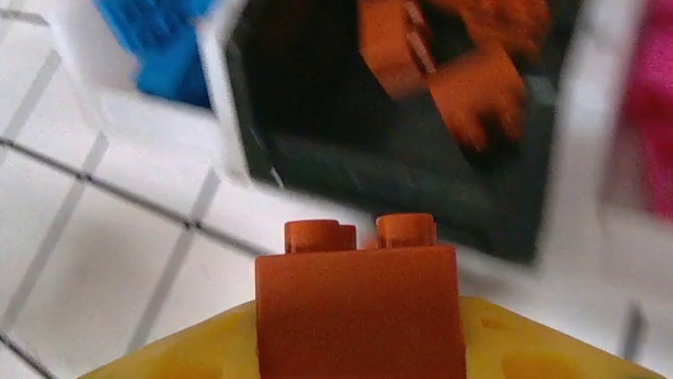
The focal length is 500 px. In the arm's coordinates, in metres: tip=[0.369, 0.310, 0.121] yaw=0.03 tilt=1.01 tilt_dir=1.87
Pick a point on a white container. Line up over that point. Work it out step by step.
White container: at (602, 237)
Spot straight below the gripper: (361, 331)
Gap right in the picture ≈ 0.048 m
Gap up in the picture ≈ 0.029 m
Picture right, in the arm's axes = (cos(yaw), sin(yaw)) = (cos(0.03), sin(0.03)) = (1.000, 0.030)
Picture up, in the arm's axes = (-sin(yaw), cos(yaw)) = (-0.030, 1.000)
Move = gap right · picture right + gap up · picture up = 0.048 · (1.000, 0.030) + 0.029 · (-0.030, 1.000) = (0.047, 0.030) m
New position = tip + move = (0.369, 0.310) + (0.047, 0.030) = (0.416, 0.340) m
Distance to move = √(0.047² + 0.030²) = 0.056 m
Lined up before moving (within 0.02 m)? 0.056 ≥ 0.02, so no
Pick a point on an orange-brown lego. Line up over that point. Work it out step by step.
Orange-brown lego: at (394, 32)
Spot straight below the gripper: (361, 331)
Gap right in the picture ≈ -0.009 m, ignoring height (the point only appears right of the landing spot because of the viewpoint)
Gap up in the picture ≈ 0.126 m
Picture right, in the arm's axes = (cos(yaw), sin(yaw)) = (cos(0.03), sin(0.03)) = (1.000, 0.030)
Picture up, in the arm's axes = (-sin(yaw), cos(yaw)) = (-0.030, 1.000)
Move = gap right · picture right + gap up · picture up = -0.009 · (1.000, 0.030) + 0.126 · (-0.030, 1.000) = (-0.013, 0.126) m
New position = tip + move = (0.369, 0.310) + (-0.013, 0.126) = (0.356, 0.436) m
Distance to move = √((-0.013)² + 0.126²) = 0.127 m
Lined up before moving (within 0.02 m)? 0.127 ≥ 0.02, so no
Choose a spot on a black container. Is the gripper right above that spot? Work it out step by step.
Black container: at (323, 129)
Spot straight below the gripper: (361, 331)
Gap right in the picture ≈ -0.055 m
Gap up in the picture ≈ 0.105 m
Picture right, in the arm's axes = (cos(yaw), sin(yaw)) = (cos(0.03), sin(0.03)) = (1.000, 0.030)
Picture up, in the arm's axes = (-sin(yaw), cos(yaw)) = (-0.030, 1.000)
Move = gap right · picture right + gap up · picture up = -0.055 · (1.000, 0.030) + 0.105 · (-0.030, 1.000) = (-0.058, 0.103) m
New position = tip + move = (0.369, 0.310) + (-0.058, 0.103) = (0.311, 0.413) m
Distance to move = √((-0.058)² + 0.103²) = 0.118 m
Lined up (within 0.02 m)? 0.118 ≥ 0.02, so no
